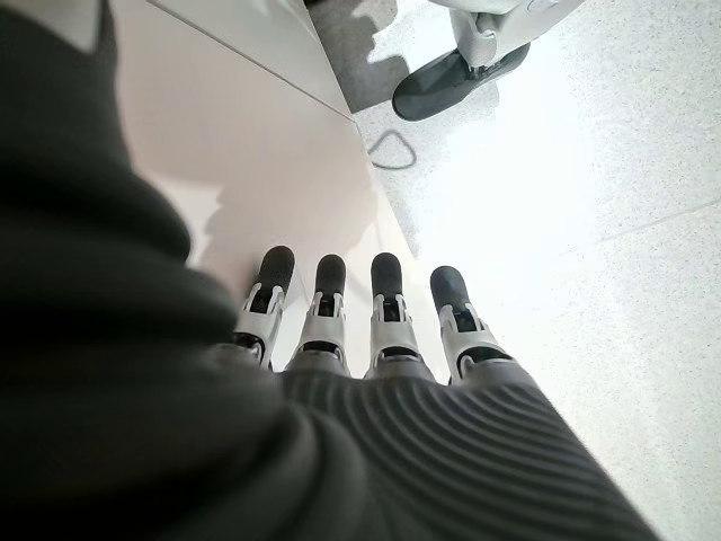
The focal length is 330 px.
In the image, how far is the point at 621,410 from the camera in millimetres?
535

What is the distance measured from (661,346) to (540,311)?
0.572ft

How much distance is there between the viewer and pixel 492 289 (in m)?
0.541

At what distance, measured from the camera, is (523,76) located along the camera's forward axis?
1.492 ft

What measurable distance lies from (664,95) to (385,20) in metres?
0.374

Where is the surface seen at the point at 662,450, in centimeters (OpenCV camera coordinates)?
(53.6, 28.8, 52.9)

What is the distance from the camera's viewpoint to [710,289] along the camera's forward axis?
458mm

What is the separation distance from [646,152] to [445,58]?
0.966ft

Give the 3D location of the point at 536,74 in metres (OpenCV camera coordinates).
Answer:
(0.275, -0.265, 0.450)

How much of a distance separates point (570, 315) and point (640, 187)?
20.0 cm

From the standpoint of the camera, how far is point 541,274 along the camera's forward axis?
20.42 inches

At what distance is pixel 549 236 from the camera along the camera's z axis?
0.502 meters

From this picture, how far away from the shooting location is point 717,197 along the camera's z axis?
0.429 m

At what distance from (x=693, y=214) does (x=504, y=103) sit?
0.294 metres

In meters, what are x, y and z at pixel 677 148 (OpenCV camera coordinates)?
(0.451, -0.162, 0.429)

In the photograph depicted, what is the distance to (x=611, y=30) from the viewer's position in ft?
1.362

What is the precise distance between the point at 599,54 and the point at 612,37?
2.2 centimetres

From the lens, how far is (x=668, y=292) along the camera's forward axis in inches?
18.74
